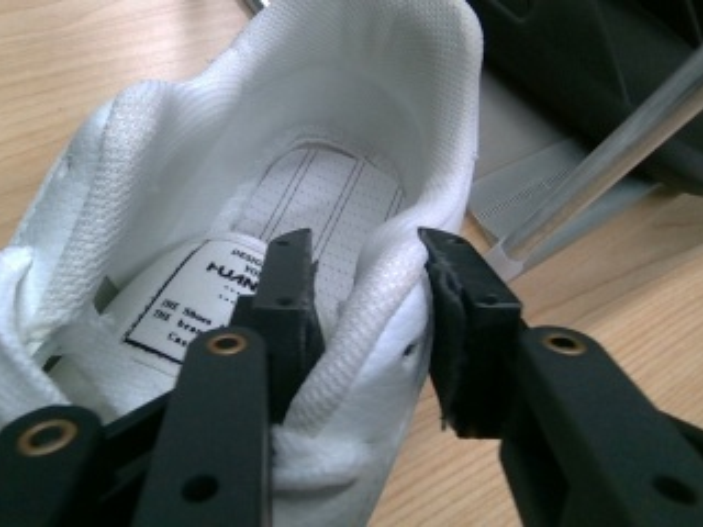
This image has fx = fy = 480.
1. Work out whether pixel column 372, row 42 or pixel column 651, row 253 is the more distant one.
pixel column 651, row 253
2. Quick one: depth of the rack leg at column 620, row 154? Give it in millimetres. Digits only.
125
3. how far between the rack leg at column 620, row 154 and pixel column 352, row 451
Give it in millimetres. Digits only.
101
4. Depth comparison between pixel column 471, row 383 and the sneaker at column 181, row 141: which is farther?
sneaker at column 181, row 141
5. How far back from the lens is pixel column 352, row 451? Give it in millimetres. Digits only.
77
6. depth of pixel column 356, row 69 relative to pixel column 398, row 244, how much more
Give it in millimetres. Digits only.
44
